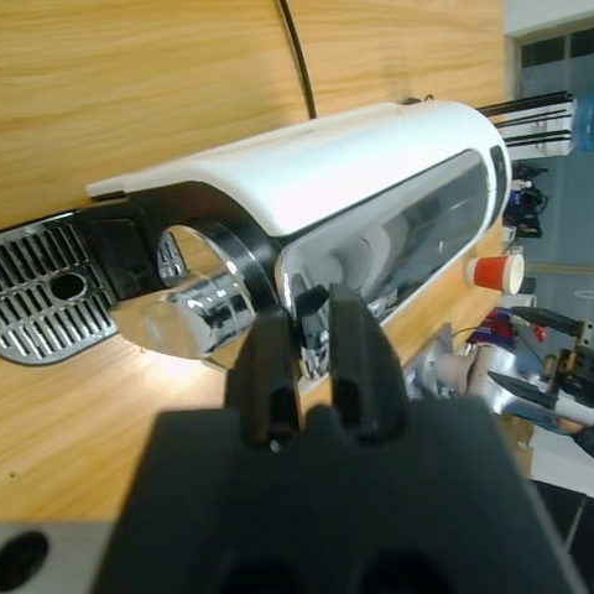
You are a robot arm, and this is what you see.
**Question:** the cup at [501, 272], width
Report lengths in centimetres. Roughly is fine.
**Answer:** 6

**Question:** Please give distance of the cup at [501, 272] from the drip tray at [31, 290]. Report lengths in centimetres. Roughly is fine.
**Answer:** 76

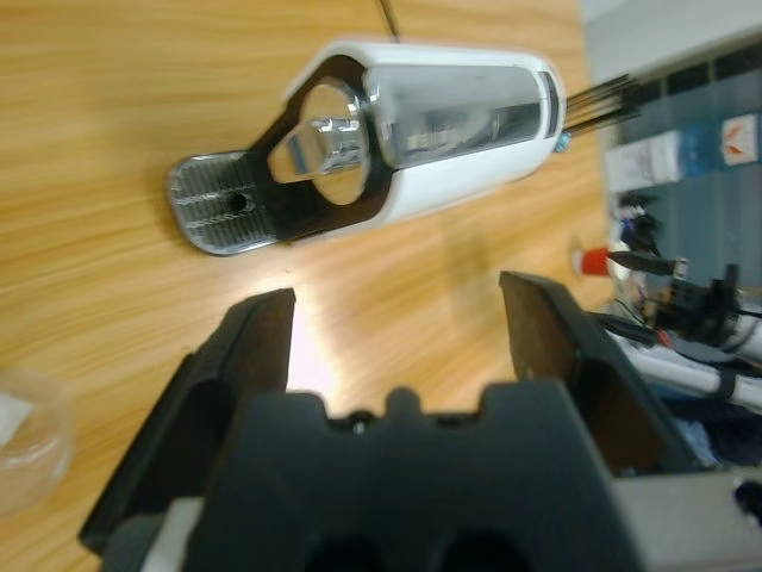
**Question:** the drip tray at [220, 217], width
Report lengths in centimetres. Roughly is fine.
**Answer:** 7

